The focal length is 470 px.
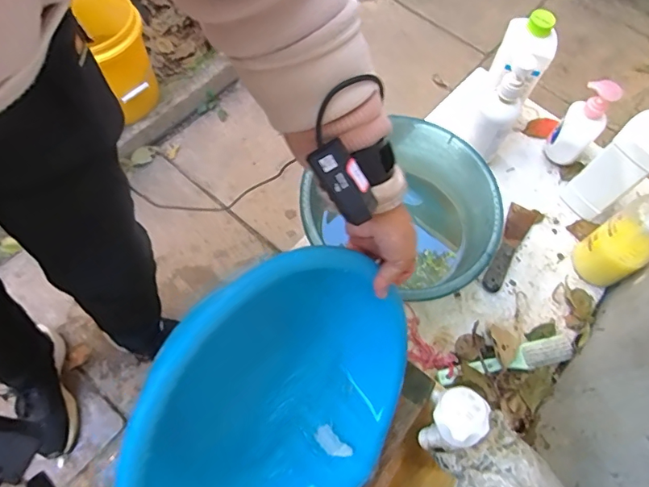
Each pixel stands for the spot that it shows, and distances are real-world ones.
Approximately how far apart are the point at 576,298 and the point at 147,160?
3.490 feet

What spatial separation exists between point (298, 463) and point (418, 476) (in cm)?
22.4

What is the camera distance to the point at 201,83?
53.47 inches

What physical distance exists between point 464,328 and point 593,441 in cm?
27.2

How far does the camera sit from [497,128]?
77.2 cm

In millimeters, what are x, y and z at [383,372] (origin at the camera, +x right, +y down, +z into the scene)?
(73, 158, 577)

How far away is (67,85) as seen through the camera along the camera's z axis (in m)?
0.47

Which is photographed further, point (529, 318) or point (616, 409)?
point (529, 318)

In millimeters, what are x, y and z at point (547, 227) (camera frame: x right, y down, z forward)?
(403, -29, 834)

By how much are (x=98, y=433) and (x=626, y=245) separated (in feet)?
3.52

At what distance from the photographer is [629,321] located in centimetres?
62.7

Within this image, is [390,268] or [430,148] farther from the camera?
[430,148]

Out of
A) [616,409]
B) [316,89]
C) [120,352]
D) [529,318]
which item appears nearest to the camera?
[316,89]

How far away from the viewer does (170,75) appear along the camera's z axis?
136.4 centimetres

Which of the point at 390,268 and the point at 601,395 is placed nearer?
the point at 390,268

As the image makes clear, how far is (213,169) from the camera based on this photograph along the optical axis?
131.0cm

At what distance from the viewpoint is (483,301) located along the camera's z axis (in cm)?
77.4

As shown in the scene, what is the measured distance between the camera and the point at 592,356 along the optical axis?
0.66 meters

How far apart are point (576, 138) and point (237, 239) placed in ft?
2.62

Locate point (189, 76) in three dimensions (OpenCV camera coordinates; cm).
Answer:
(-39.1, -48.4, 135.7)

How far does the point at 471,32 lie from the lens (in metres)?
1.55

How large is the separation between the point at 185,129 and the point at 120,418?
0.78 meters

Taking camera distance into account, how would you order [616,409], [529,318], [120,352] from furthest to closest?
1. [120,352]
2. [529,318]
3. [616,409]
